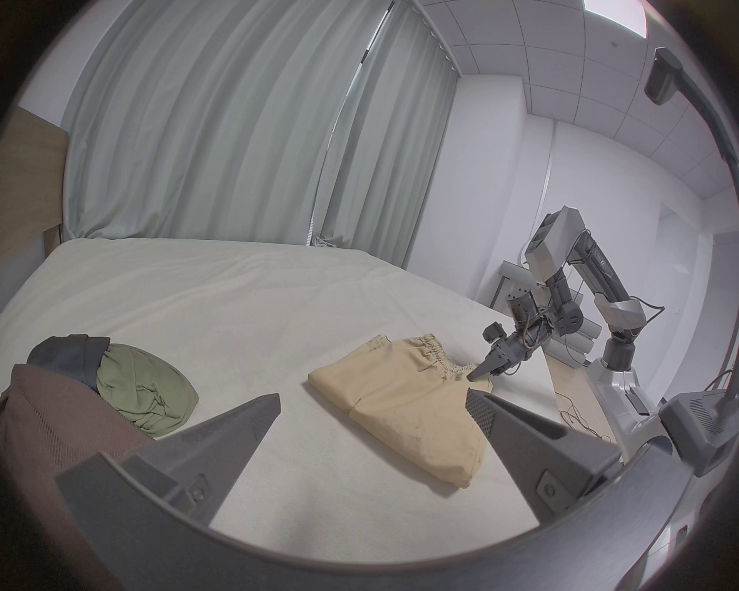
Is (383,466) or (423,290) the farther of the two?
(423,290)

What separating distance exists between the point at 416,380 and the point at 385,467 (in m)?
0.148

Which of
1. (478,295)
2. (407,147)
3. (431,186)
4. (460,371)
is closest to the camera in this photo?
(460,371)

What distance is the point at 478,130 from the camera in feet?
5.410

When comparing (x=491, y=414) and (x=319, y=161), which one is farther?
(x=319, y=161)

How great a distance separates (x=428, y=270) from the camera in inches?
87.83

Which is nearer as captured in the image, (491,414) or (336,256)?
(491,414)

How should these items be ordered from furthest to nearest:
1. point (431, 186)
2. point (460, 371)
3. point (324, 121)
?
point (431, 186), point (324, 121), point (460, 371)

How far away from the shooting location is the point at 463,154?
1800 millimetres

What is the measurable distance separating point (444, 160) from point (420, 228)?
33.40 inches

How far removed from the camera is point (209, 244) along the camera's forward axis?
0.757 m

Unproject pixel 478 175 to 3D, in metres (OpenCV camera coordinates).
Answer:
(1.170, -1.292, 1.782)

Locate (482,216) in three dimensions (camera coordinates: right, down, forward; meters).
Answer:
(1.198, -0.848, 1.865)

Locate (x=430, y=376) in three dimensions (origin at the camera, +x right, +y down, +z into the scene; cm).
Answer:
(10.8, 14.3, 33.0)

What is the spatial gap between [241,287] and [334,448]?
1.484 feet

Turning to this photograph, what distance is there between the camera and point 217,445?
44 mm

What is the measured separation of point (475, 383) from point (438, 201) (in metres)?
2.196

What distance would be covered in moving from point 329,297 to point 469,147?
2.366m

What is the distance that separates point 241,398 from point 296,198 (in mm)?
1230

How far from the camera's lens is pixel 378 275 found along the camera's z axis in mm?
1020

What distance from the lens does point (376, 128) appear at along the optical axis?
1230 millimetres

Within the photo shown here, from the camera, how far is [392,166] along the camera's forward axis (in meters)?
1.579

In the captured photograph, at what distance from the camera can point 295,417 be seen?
0.701 feet
